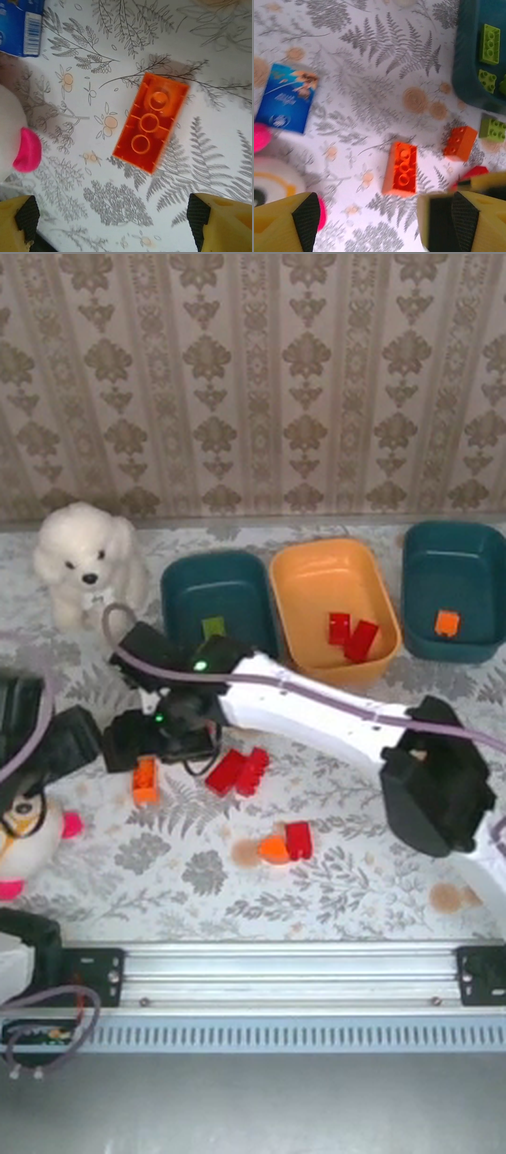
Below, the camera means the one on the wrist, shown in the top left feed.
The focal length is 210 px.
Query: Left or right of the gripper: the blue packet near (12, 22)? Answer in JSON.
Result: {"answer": "left"}
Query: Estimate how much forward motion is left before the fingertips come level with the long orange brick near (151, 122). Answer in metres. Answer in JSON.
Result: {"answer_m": 0.063}
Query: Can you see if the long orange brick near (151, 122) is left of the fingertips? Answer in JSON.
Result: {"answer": false}
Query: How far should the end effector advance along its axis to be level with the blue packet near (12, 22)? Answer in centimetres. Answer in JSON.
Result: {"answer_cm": 12.8}
